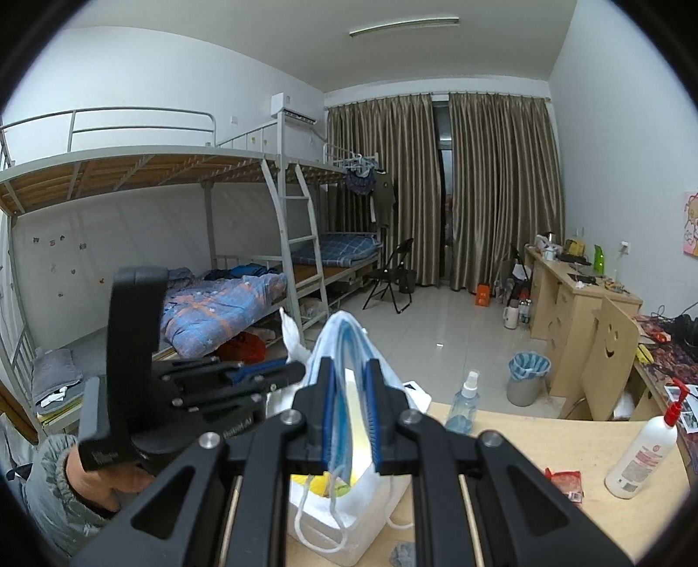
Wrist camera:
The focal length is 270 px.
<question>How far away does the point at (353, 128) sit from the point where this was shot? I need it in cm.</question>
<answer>338.4</answer>
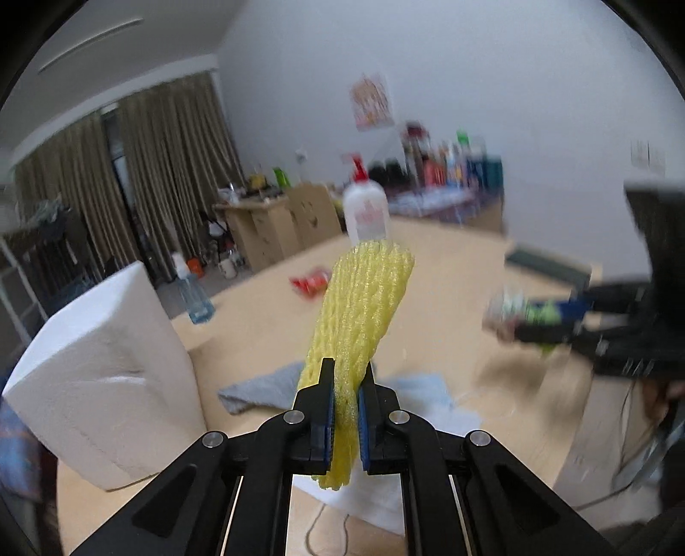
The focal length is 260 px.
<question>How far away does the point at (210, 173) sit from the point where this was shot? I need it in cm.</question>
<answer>291.0</answer>
